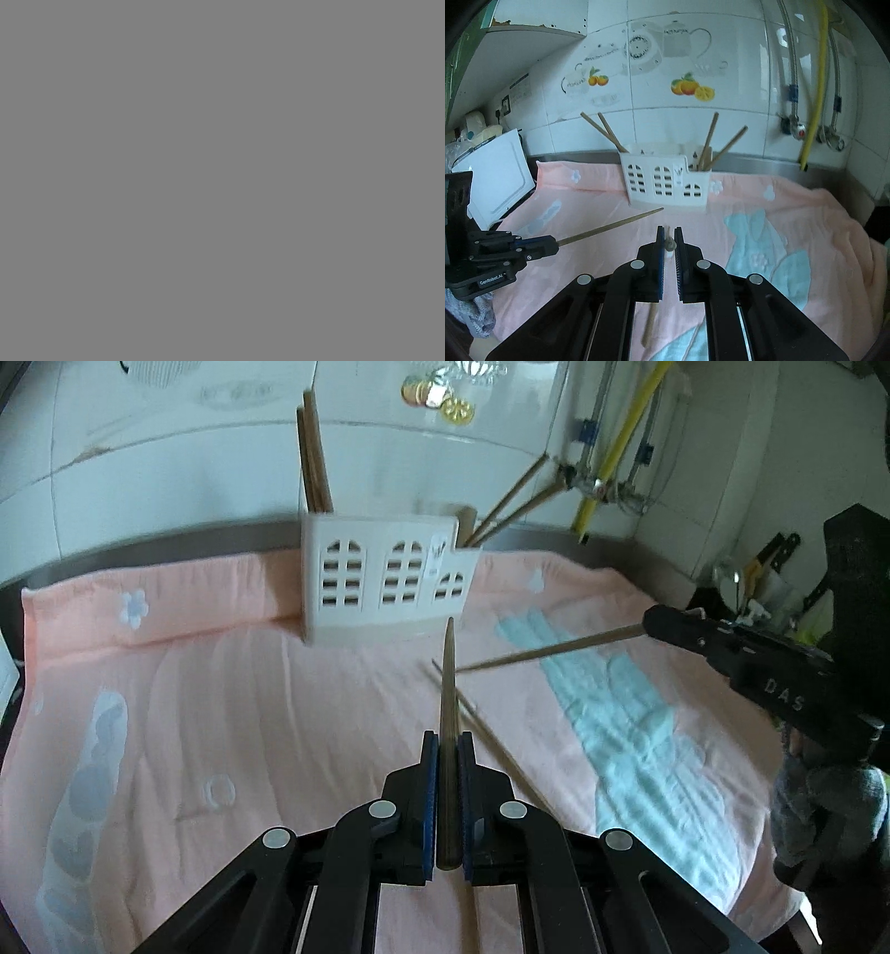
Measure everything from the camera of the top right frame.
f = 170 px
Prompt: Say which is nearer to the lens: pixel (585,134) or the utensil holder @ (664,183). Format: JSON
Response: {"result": "utensil holder @ (664,183)"}

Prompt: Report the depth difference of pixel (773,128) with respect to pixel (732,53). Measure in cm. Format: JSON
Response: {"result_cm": 6.8}

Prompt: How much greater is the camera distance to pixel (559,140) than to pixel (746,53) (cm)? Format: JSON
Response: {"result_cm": 22.2}

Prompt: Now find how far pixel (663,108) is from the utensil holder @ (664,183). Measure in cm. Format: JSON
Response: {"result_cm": 18.2}

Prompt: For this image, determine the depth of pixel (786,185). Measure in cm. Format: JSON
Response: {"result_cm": 36.1}

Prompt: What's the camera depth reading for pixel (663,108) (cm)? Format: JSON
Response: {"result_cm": 37.8}

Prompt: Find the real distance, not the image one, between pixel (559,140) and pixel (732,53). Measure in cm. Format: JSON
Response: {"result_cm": 57.1}

